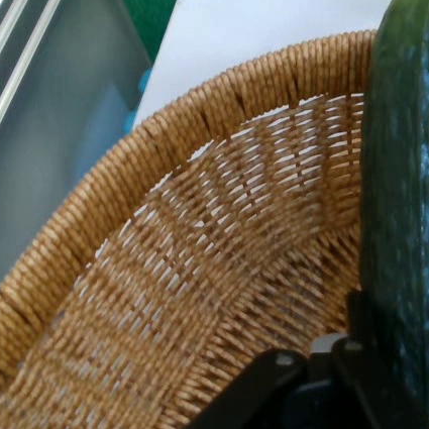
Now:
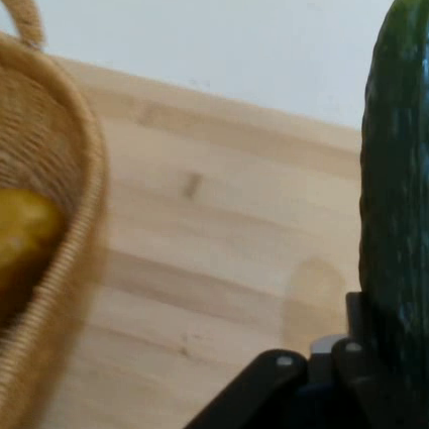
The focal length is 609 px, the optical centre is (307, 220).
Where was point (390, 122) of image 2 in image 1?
moved
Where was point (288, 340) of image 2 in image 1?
out of view
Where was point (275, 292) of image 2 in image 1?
out of view
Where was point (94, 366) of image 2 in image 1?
out of view
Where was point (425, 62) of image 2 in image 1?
moved
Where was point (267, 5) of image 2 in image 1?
out of view
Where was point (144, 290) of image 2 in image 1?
out of view
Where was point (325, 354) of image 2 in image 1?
on the gripper
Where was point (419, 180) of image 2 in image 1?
moved
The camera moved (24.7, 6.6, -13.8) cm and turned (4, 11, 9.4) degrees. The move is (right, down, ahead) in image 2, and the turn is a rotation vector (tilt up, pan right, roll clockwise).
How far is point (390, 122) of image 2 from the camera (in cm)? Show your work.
Match in image 1: it moved, so can't triangulate
Depth by eye ~ 15.6 cm
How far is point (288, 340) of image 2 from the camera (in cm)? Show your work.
Match in image 1: out of view, so can't triangulate
Depth by eye ~ 35.7 cm
